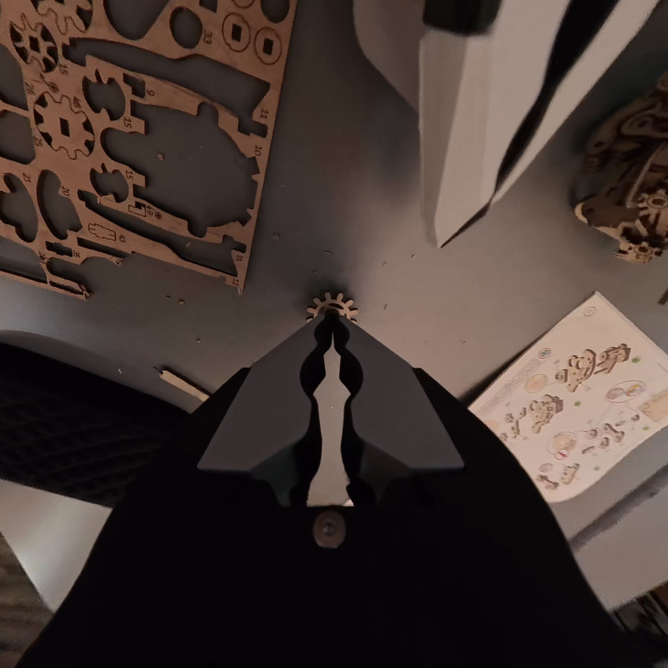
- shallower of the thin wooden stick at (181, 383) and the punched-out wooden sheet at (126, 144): the punched-out wooden sheet
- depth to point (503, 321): 17.0 cm
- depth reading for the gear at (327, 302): 16.0 cm
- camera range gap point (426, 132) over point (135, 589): 2.7 cm
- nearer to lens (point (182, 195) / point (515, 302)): point (182, 195)
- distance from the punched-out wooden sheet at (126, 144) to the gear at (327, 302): 11.7 cm
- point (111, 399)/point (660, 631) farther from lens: point (660, 631)
